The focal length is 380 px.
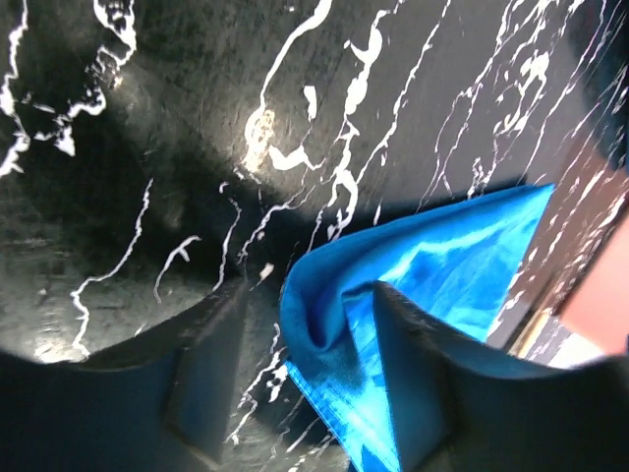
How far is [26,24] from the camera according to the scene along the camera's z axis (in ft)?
0.262

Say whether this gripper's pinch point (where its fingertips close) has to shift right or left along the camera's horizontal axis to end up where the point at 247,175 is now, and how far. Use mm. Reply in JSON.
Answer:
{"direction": "left", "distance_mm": 21}

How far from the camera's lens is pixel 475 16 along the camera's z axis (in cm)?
15.3

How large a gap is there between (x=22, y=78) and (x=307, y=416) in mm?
225

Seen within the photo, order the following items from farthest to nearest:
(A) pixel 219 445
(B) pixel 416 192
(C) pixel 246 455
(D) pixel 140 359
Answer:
(C) pixel 246 455
(B) pixel 416 192
(A) pixel 219 445
(D) pixel 140 359

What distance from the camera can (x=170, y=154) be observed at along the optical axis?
111 mm

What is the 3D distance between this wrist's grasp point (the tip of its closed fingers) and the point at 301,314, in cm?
1.4

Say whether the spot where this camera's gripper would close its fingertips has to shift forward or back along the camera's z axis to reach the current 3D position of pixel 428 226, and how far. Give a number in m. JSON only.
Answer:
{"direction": "forward", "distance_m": 0.043}

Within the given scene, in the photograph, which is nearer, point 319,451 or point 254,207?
point 254,207

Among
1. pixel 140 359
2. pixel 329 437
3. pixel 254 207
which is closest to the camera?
pixel 140 359

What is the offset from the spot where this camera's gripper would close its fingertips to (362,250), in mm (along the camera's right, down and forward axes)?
(22, -15, 20)

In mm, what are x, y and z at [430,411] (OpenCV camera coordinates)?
(23, 35, 77)

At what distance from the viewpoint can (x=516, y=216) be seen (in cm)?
23.5

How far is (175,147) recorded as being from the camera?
0.363 feet

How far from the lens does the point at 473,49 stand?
0.532 feet

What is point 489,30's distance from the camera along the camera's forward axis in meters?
0.162

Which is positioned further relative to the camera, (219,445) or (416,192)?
(416,192)

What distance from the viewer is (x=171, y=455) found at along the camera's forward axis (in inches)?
3.03

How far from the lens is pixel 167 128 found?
10.7 centimetres

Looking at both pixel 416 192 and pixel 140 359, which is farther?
pixel 416 192

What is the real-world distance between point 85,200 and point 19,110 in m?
0.026

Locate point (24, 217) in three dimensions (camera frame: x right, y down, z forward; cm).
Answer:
(-7.5, -0.6, 9.7)

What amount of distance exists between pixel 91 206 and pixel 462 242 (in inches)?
6.96

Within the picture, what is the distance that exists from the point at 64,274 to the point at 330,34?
10.9cm

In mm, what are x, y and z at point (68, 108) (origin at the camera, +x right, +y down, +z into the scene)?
(-60, -32, 91)

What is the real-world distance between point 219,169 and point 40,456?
0.092 m

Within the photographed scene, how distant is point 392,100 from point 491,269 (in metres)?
0.155
